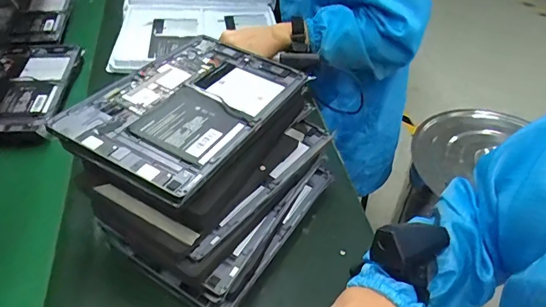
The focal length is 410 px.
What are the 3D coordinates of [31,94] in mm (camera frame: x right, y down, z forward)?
(-415, -102, 710)

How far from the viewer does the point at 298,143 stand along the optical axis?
0.536 metres

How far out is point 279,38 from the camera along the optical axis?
748 millimetres

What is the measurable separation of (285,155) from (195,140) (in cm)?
13.9

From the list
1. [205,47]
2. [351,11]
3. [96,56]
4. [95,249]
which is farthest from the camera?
[96,56]

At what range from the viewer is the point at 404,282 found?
1.079ft

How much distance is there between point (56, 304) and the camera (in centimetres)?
44.3

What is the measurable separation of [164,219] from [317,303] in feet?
0.665

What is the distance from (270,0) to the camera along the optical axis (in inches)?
41.23

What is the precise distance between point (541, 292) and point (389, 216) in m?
1.212

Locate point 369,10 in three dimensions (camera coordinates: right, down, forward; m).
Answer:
(0.174, -0.258, 0.743)

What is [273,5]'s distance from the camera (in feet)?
3.422

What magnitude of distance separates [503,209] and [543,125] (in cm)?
7.8

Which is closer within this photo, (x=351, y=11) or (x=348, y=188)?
(x=348, y=188)

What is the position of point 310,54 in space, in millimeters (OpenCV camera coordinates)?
(67, -177, 741)

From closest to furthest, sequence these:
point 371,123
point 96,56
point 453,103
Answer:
point 96,56 → point 371,123 → point 453,103

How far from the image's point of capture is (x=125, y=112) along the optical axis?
43.8cm

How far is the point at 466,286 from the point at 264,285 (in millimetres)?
212

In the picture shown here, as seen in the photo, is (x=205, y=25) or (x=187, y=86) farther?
(x=205, y=25)

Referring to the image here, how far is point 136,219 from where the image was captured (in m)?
0.420

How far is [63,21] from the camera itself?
36.42 inches

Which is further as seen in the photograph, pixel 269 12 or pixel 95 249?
pixel 269 12

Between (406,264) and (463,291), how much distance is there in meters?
0.120
